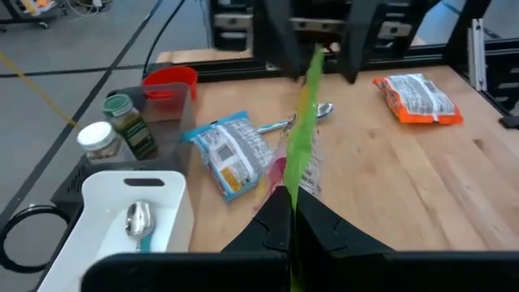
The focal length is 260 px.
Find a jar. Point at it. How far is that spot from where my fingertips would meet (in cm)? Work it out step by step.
Where the fingertips would meet: at (286, 194), depth: about 11.0 cm
Jar: at (123, 114), depth: about 40.6 cm
Forward = object depth - fingertip depth = 40.6 - 11.0 = 29.6 cm
Right of the fingertips: about -22.4 cm
Down from the fingertips: about -7.2 cm
Total distance = sqrt(forward^2 + right^2 + down^2) = sqrt(29.6^2 + (-22.4)^2 + (-7.2)^2) = 37.8 cm
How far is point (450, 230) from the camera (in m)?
0.346
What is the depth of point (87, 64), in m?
2.654
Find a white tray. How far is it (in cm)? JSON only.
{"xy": [98, 239], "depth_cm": 35.5}
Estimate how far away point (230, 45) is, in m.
0.245
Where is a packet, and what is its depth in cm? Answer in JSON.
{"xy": [420, 105], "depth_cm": 47.9}
